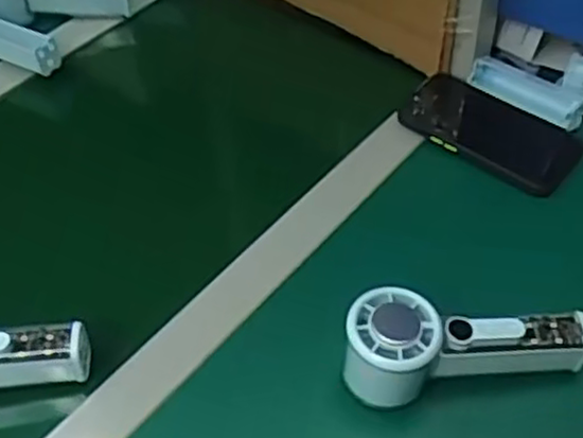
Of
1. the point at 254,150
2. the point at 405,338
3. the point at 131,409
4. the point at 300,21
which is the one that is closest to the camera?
the point at 405,338

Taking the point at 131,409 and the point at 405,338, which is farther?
the point at 131,409

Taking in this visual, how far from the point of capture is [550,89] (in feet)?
2.115

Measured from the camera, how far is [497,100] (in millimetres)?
658

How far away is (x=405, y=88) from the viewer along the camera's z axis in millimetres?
742

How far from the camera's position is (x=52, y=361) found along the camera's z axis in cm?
48.8

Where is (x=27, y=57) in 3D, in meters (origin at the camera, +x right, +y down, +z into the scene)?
(-0.239, -0.146, 0.690)

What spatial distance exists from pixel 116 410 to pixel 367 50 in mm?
431

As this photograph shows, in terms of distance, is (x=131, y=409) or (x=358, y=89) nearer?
(x=131, y=409)

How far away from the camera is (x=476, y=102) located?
2.212 ft

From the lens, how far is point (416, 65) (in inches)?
27.56

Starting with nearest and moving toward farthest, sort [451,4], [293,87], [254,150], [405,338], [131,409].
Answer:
[405,338] → [131,409] → [451,4] → [293,87] → [254,150]

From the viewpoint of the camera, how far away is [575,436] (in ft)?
2.218

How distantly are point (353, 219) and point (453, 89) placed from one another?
6.19 inches

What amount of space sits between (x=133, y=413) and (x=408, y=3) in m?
0.402

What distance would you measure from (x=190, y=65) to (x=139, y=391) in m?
0.487

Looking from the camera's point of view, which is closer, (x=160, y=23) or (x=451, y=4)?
(x=451, y=4)

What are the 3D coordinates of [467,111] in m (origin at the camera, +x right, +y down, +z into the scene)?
(0.165, -0.100, 0.694)

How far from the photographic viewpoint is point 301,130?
35.73 inches

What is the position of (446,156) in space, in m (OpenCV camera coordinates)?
(0.132, -0.053, 0.634)

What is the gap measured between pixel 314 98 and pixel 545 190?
1.116ft

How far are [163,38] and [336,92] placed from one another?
212 millimetres

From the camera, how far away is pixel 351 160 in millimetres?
644
